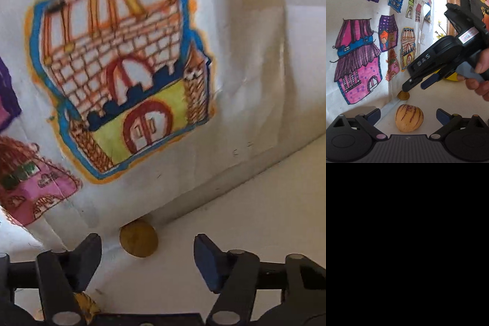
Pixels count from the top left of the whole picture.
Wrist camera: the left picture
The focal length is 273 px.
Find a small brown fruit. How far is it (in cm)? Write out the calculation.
Location: (138, 239)
Endpoints: (122, 247), (155, 231)
Span in pixels = √((155 − 122)² + (247 − 231)²) = 37 px
Actual span ≈ 2.6 cm
Distance = focal length × actual span ÷ span in pixels = 273 × 2.6 ÷ 37 = 19.2 cm
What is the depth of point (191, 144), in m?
0.156
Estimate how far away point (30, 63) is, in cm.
9.4
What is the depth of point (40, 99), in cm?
10.6
